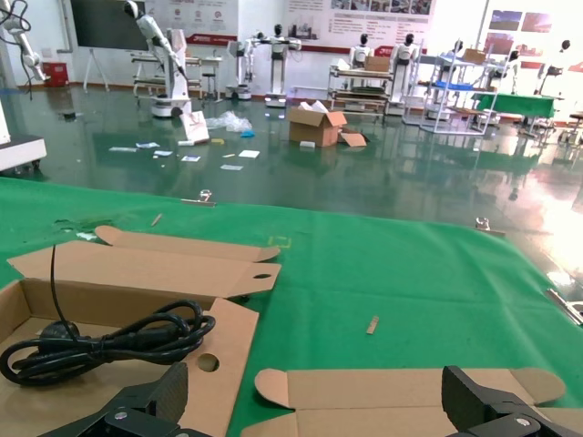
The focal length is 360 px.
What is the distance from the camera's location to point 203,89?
558.4 centimetres

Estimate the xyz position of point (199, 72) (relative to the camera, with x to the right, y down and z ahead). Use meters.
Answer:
(-1.444, -2.274, 5.433)

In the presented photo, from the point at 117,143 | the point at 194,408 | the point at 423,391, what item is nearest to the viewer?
the point at 194,408

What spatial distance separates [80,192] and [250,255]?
439 mm

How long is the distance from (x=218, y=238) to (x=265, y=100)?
5509 millimetres

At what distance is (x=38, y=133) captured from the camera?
3.677m

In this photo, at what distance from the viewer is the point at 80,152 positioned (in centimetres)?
332.1

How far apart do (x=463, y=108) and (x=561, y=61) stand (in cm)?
148.6

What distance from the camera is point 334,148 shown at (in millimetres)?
3957

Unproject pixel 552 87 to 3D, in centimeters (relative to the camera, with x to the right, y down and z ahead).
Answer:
(352.5, -181.2, 480.0)

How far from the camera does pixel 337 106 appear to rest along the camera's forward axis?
5392mm

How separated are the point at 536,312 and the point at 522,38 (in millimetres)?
5938

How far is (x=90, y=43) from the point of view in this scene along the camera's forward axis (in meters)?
5.357

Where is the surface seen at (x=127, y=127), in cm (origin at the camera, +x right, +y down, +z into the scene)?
(-195.0, -110.2, 415.9)

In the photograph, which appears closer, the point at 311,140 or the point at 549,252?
the point at 549,252

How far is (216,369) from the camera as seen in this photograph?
314 mm

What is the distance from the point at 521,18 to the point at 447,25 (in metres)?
0.958

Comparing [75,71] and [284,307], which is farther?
[75,71]

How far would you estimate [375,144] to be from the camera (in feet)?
13.844

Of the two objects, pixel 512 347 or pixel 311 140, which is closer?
pixel 512 347

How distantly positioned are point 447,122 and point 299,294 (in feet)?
17.159

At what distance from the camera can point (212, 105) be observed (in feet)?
17.536

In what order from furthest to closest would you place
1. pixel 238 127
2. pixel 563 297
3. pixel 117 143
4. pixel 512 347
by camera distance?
pixel 238 127 > pixel 117 143 > pixel 563 297 > pixel 512 347
